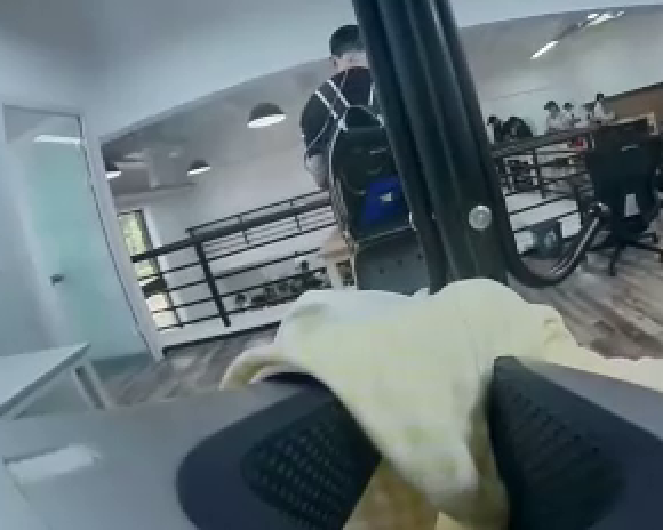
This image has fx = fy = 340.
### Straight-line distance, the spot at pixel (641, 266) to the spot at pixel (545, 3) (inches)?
95.0in

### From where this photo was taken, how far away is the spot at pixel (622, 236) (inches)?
66.8in

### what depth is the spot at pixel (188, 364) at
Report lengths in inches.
121.0in

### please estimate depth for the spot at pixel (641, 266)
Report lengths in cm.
171.6cm

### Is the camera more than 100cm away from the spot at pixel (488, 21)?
yes

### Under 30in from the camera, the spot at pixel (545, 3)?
no

